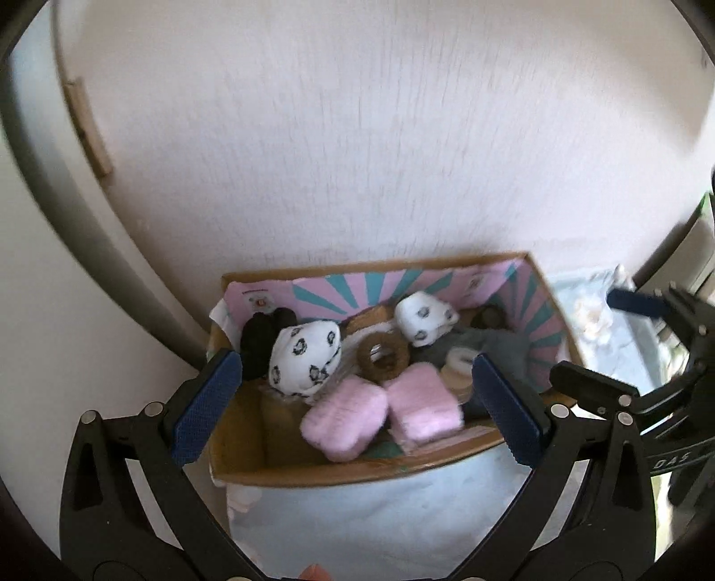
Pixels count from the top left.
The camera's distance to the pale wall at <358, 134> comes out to 7.0 inches.
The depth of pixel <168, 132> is 5.7 inches.
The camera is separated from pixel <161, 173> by 6.6 inches.
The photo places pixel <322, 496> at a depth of 8.3 inches.
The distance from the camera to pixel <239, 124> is 6.2 inches.
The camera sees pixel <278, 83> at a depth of 5.5 inches.
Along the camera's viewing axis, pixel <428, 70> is 5.6 inches out.
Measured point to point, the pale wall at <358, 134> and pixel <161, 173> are 6.3 inches apart.
